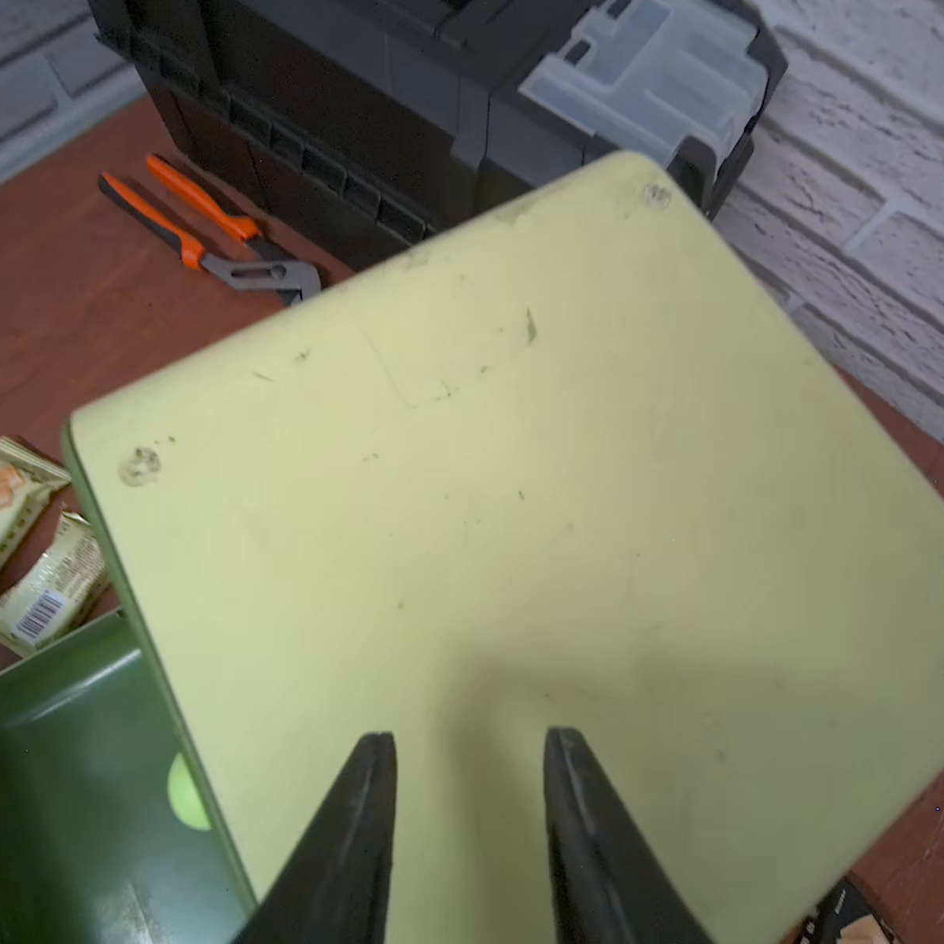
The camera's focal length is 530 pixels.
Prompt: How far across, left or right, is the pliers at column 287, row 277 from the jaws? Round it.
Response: left: 15 cm

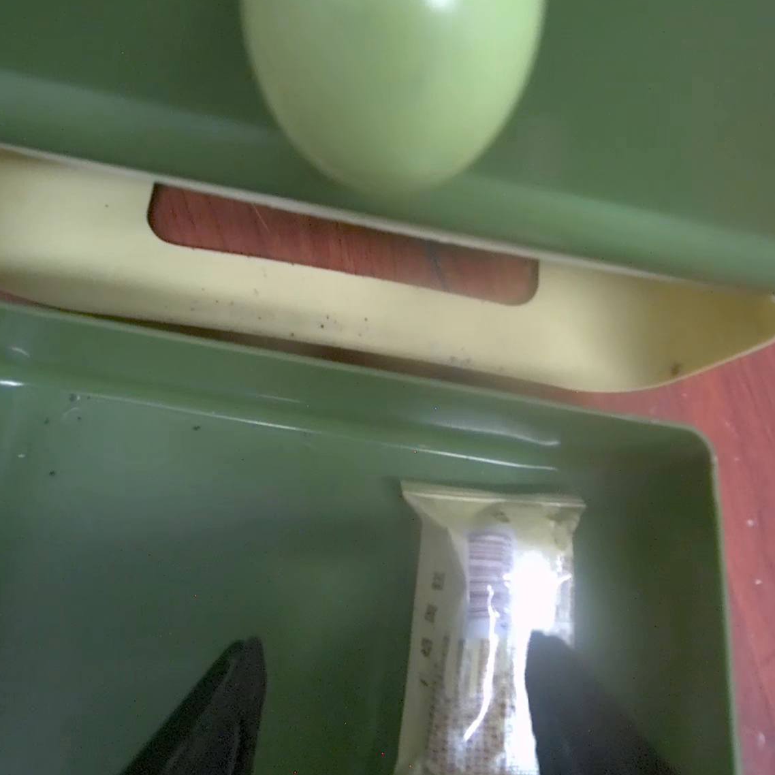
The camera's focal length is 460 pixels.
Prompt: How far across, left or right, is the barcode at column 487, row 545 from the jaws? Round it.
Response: right: 2 cm

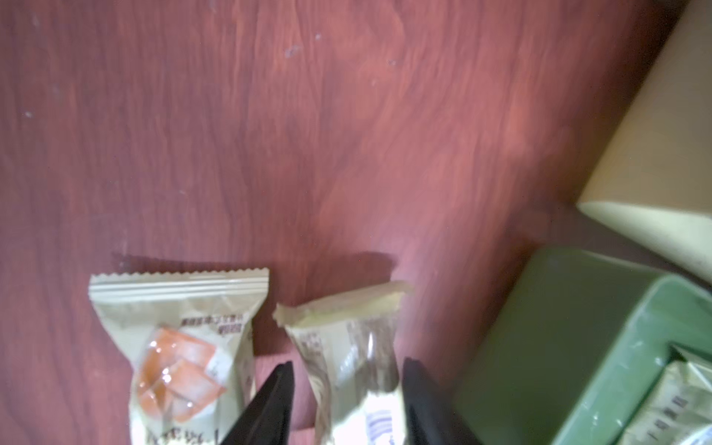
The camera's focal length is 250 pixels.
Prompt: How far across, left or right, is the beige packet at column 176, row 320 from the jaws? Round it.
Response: left: 6 cm

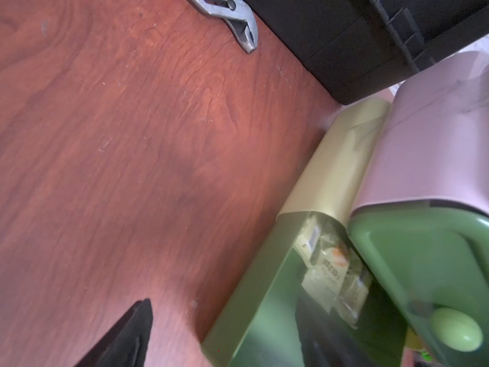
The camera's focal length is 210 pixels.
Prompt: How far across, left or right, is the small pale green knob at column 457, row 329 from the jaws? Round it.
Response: right: 15 cm

